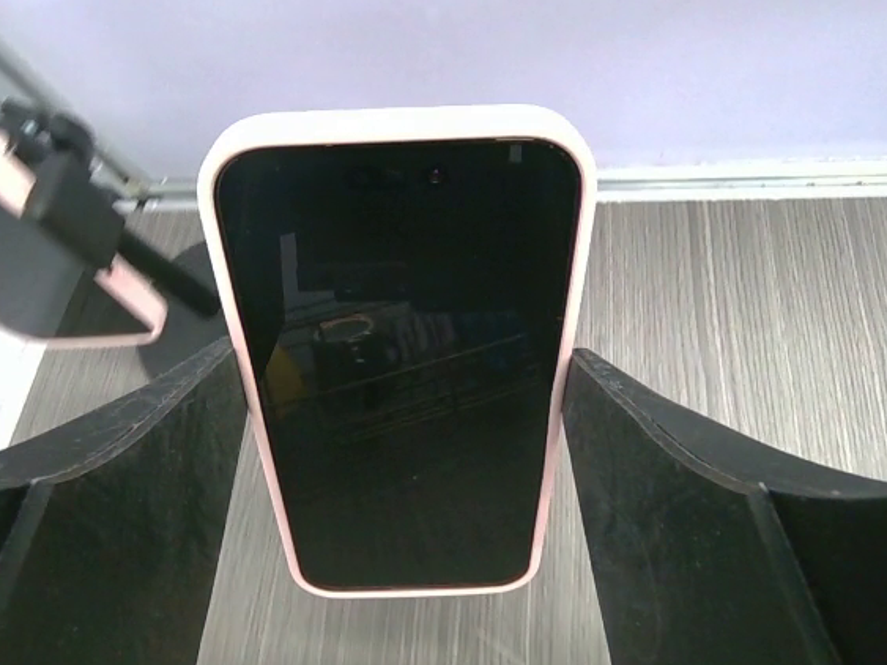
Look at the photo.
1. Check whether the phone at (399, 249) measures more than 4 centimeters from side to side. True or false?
true
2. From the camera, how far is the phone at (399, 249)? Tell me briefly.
The range from the camera to the phone at (399, 249) is 12.3 centimeters.
